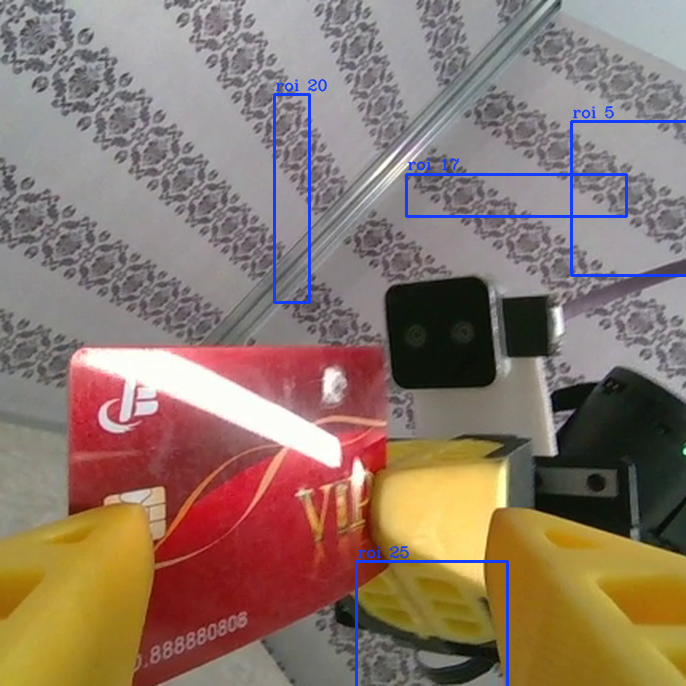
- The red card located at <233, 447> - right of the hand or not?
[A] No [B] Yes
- A
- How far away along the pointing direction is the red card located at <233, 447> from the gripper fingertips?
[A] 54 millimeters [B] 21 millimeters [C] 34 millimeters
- B
